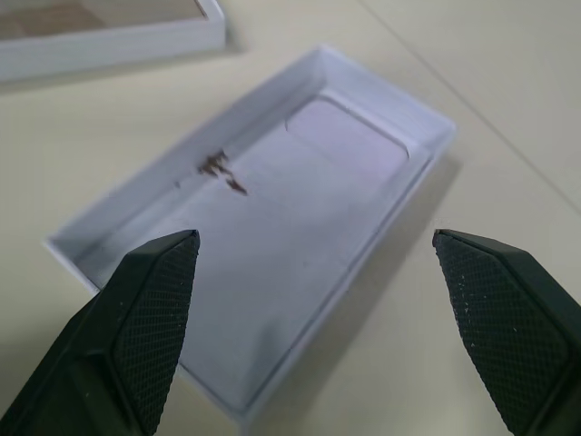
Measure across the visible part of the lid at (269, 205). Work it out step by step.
Physical size: about 11.5 cm
Edge pixels: (190, 135), (352, 278)
Apparent size = sqrt((352 - 190)^2 + (278 - 135)^2) = 216 px
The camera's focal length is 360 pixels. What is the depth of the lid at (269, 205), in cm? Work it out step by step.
Distance = focal length * physical size / apparent size = 360 * 11.5 / 216 = 19.2 cm
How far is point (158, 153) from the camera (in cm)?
20.8
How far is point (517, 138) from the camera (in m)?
0.263
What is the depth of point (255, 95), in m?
0.220
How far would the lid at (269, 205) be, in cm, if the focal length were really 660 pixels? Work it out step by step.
Distance = focal length * physical size / apparent size = 660 * 11.5 / 216 = 35.1 cm
